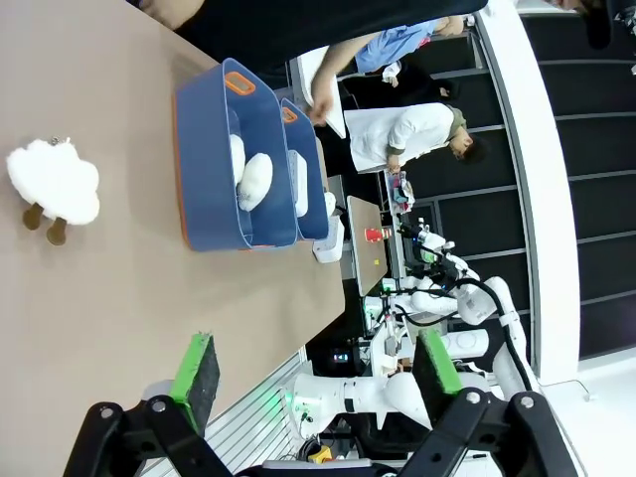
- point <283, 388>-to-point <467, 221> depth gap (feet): 11
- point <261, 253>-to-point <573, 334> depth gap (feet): 10
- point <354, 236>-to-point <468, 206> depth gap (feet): 8
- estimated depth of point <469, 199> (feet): 14
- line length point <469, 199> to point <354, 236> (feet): 10
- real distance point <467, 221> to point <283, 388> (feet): 13
